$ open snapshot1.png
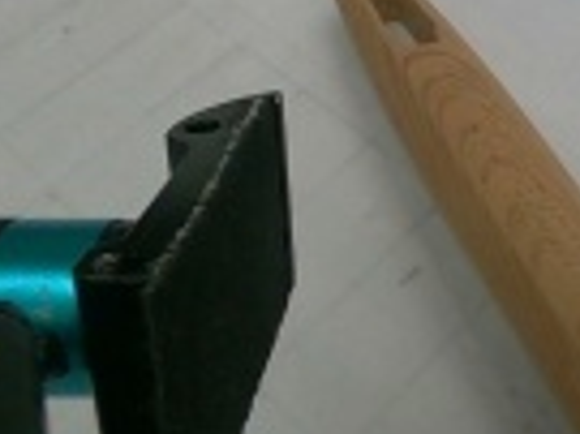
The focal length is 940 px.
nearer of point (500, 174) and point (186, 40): point (500, 174)
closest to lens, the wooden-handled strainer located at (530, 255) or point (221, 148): point (221, 148)
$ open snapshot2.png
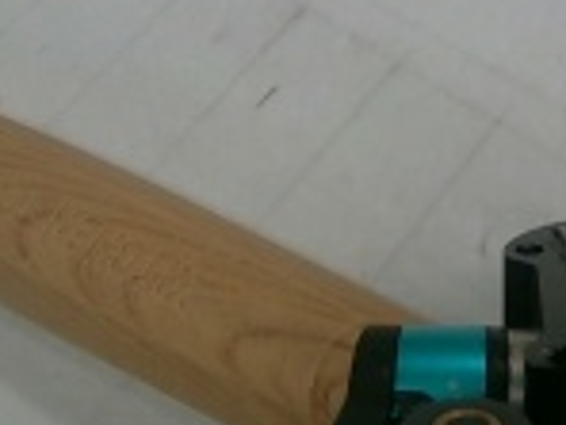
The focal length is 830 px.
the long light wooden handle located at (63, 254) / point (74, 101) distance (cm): 3.4
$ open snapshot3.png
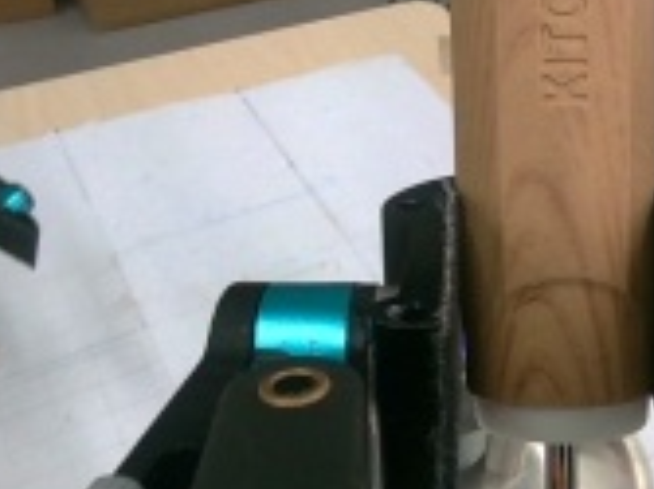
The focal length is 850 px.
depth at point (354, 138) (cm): 60.6
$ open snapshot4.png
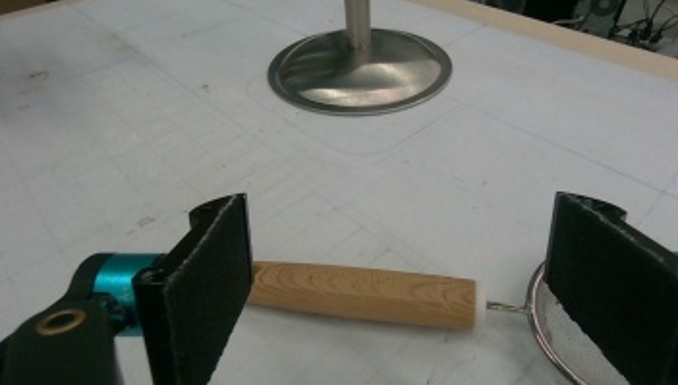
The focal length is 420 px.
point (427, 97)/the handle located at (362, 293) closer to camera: handle located at (362, 293)
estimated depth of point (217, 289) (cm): 8.4
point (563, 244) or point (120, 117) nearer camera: point (563, 244)
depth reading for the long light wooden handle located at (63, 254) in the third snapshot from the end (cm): 12.1
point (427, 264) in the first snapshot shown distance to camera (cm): 16.7
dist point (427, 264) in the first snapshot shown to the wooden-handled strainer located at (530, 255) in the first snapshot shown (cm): 2.9
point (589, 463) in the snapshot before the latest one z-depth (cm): 39.9
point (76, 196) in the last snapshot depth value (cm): 25.0
